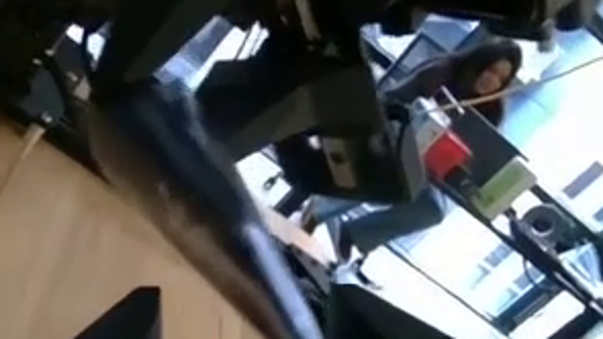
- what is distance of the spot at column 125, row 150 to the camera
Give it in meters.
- Approximately 0.156 m.
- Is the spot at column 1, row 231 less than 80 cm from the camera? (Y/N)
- Y.
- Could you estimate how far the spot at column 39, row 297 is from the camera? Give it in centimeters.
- Approximately 37.8 cm.
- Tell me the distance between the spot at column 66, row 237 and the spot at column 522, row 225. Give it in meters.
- Approximately 2.399 m.
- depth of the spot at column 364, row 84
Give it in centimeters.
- Approximately 21.7 cm.
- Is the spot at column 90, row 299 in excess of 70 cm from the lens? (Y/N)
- N.
